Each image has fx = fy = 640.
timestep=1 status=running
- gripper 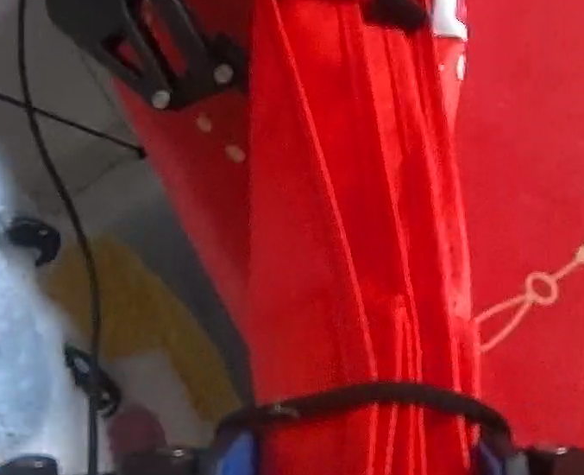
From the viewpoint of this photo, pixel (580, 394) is 17.4cm away.
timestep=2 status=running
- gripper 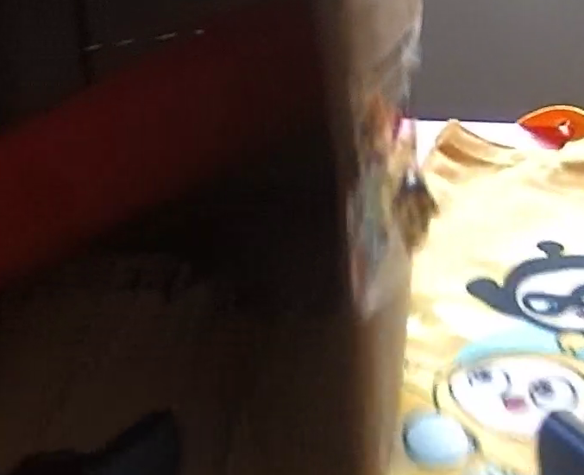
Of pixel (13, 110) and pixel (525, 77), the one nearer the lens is pixel (13, 110).
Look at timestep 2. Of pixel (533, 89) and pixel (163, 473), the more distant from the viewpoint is pixel (533, 89).
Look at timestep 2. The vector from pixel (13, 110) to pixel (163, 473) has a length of 21.5cm.
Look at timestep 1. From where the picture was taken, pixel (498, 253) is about 20.7cm away.
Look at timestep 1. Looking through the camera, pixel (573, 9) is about 24.8cm away.
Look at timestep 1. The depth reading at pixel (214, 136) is 28.5cm.
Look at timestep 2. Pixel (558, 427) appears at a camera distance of 11.7cm.
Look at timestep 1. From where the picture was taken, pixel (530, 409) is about 17.7cm away.
